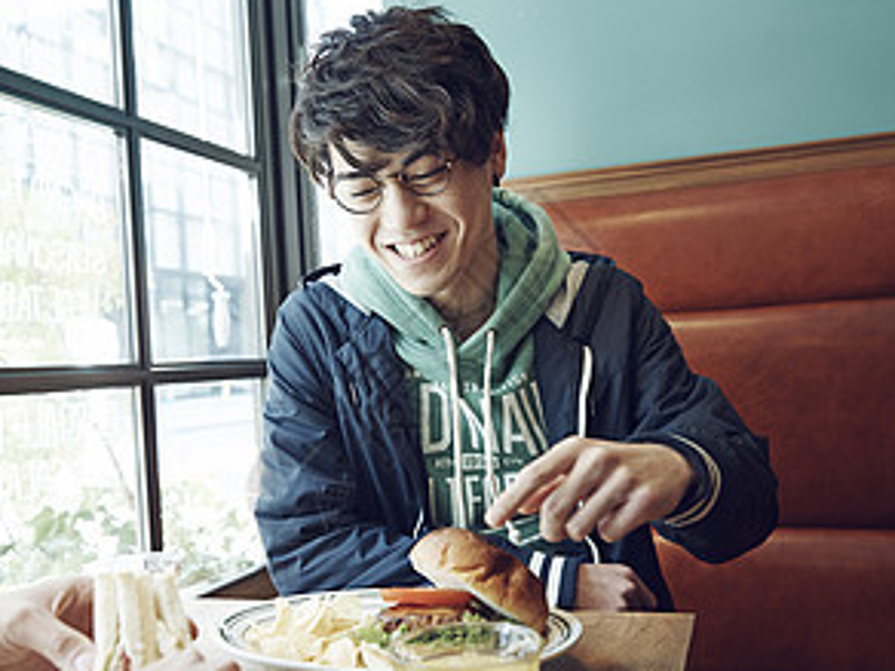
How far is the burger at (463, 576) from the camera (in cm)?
89.1
